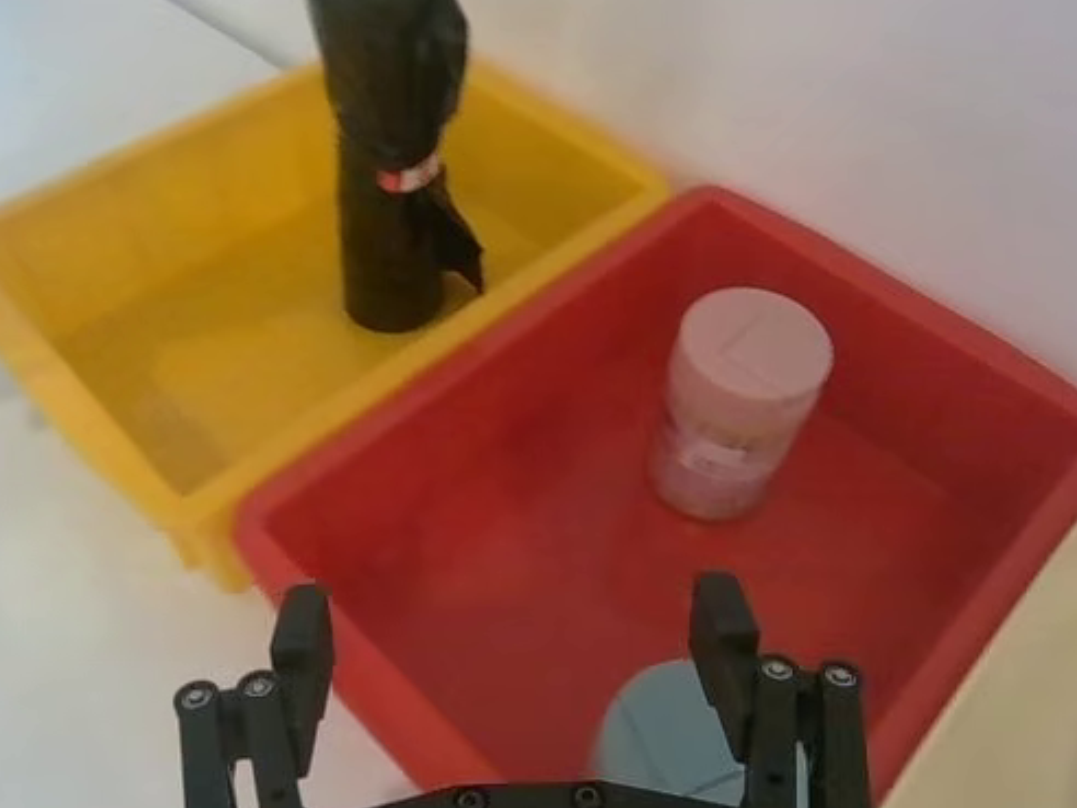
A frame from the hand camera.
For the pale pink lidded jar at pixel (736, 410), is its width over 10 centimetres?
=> No.
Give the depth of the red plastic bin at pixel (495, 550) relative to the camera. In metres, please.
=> 0.324
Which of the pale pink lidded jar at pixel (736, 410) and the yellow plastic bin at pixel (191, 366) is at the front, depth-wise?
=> pale pink lidded jar
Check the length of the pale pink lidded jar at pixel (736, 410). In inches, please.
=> 3.5
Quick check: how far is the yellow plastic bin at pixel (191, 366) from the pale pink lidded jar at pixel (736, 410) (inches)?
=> 9.1
